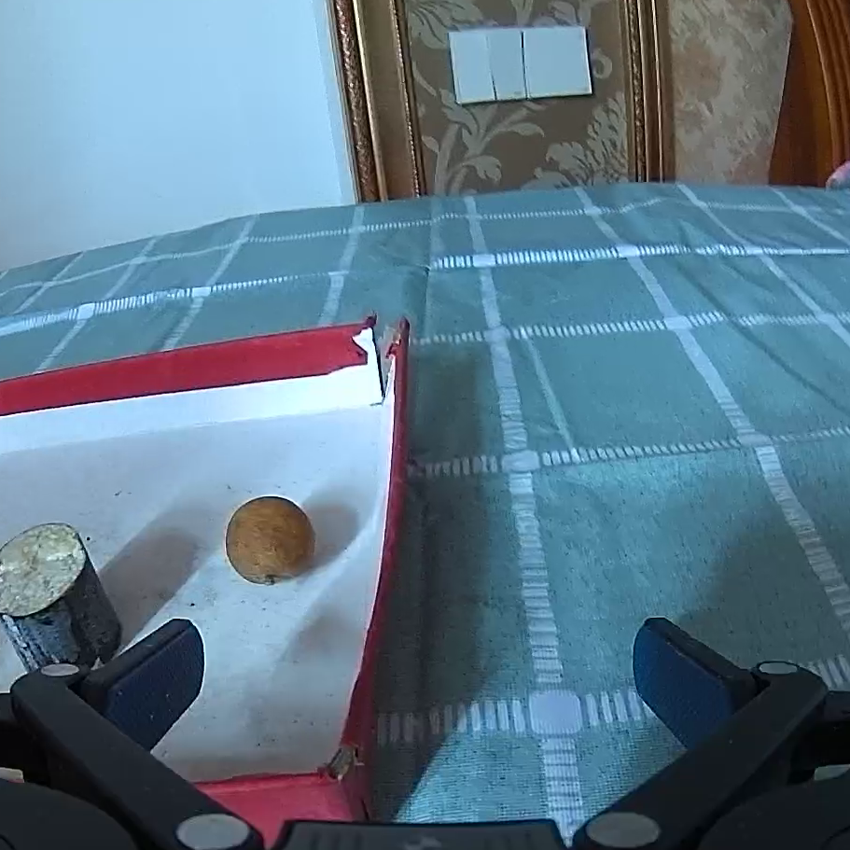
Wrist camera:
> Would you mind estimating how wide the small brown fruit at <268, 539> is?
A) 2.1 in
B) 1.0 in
B)
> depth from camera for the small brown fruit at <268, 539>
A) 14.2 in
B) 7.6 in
B)
